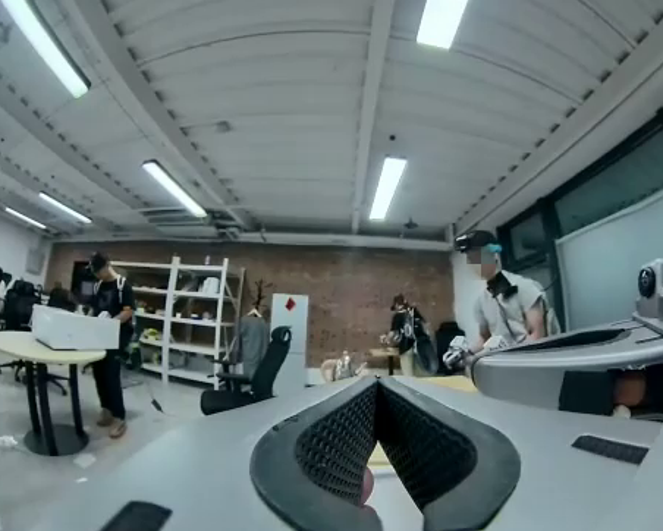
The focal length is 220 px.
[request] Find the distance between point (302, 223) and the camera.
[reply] Close to 13.4 feet.
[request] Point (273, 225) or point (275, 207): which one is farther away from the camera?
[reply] Looks like point (273, 225).
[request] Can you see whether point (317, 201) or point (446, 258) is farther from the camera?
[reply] I think point (446, 258).
